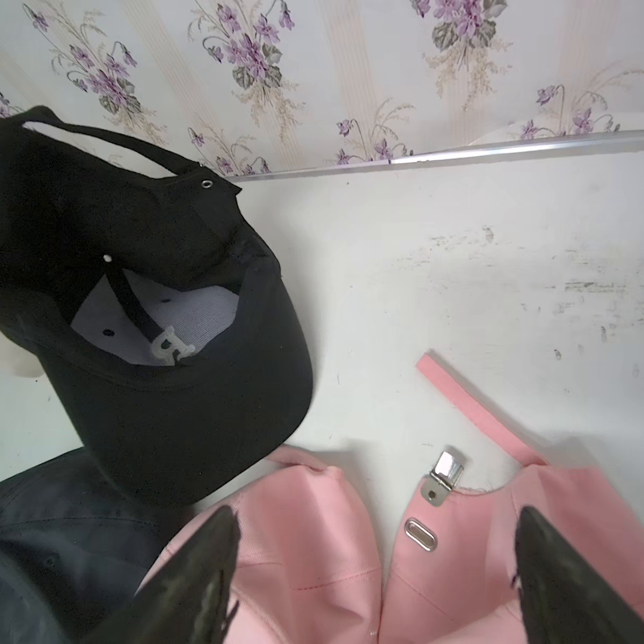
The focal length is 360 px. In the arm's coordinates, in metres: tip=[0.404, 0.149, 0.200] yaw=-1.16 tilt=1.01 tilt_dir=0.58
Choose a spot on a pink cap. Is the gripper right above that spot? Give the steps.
Pink cap: at (463, 584)
Going straight down, the gripper lands at: (437, 537)
Error right in the image ≈ 0.016 m
Error up in the image ≈ -0.024 m
Image right, in the arm's axes = (cos(yaw), sin(yaw)) = (cos(-1.16), sin(-1.16)) = (0.399, -0.917)
Image up, in the arm's axes = (-sin(yaw), cos(yaw)) = (0.917, 0.399)
Move = error right · image right + error up · image up = 0.016 · (0.399, -0.917) + (-0.024) · (0.917, 0.399) = (-0.016, -0.024) m
Goal = tip + move = (0.404, 0.149) + (-0.016, -0.024) = (0.388, 0.125) m
Distance to move = √((-0.016)² + (-0.024)²) = 0.029 m
Lined up (within 0.02 m)? 0.029 ≥ 0.02, so no
